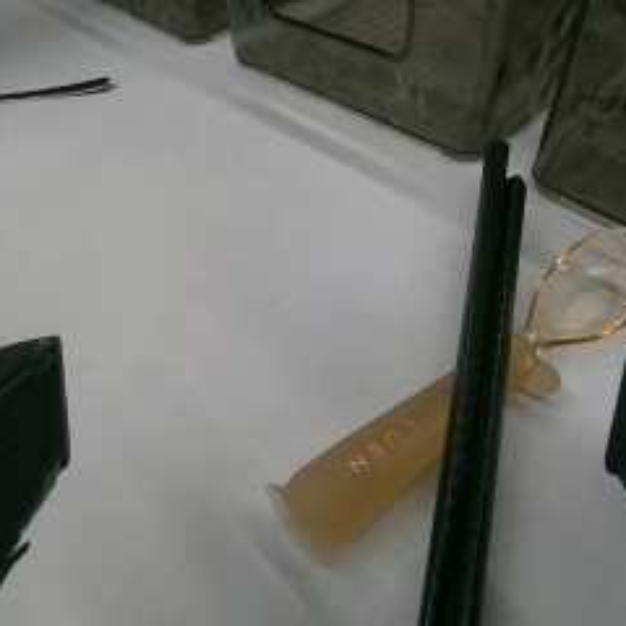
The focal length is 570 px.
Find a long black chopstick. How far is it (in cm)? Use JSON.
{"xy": [452, 567], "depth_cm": 11.5}
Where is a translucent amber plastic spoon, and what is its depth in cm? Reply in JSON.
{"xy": [603, 280], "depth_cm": 16.7}
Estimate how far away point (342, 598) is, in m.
0.122
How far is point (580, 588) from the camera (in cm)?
12.0
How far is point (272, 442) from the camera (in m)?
0.148
